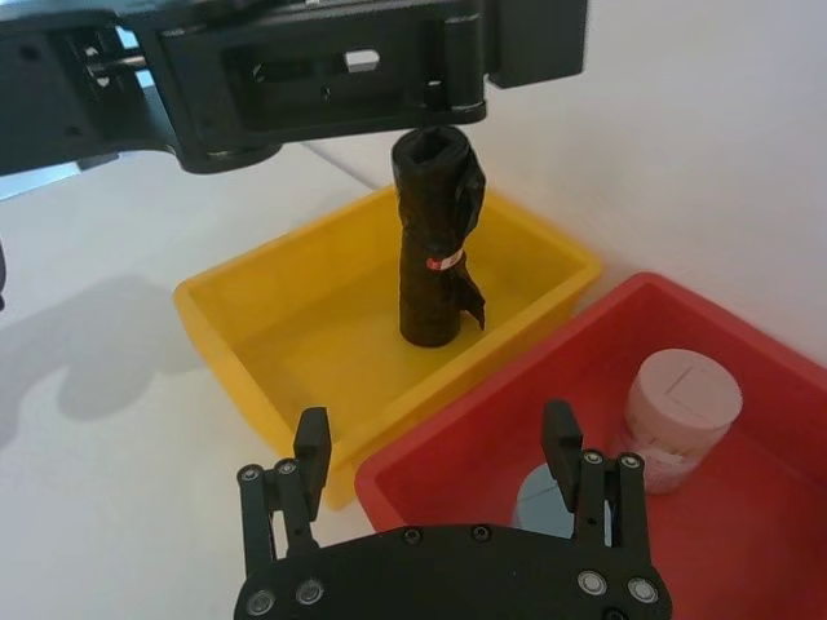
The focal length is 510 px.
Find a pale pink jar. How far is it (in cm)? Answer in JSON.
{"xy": [684, 407], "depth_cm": 24.9}
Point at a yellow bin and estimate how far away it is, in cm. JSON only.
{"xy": [273, 324], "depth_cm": 39.9}
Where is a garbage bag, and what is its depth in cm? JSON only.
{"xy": [438, 247], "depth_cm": 30.7}
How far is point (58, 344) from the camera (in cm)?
40.3
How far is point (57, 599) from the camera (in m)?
0.275
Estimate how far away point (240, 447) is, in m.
0.334
